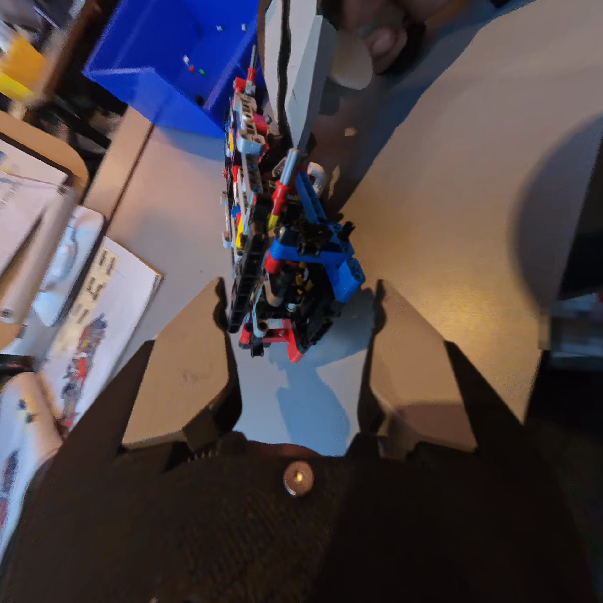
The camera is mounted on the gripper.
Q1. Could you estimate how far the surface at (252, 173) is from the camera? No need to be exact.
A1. Approx. 14 cm

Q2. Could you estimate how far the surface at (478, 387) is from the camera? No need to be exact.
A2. Approx. 7 cm

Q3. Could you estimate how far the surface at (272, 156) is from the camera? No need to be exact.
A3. Approx. 16 cm

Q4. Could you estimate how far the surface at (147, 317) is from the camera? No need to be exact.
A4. Approx. 32 cm

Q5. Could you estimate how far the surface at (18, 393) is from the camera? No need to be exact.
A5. Approx. 37 cm

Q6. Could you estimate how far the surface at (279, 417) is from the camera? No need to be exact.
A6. Approx. 19 cm

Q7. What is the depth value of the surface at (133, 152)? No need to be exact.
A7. Approx. 48 cm

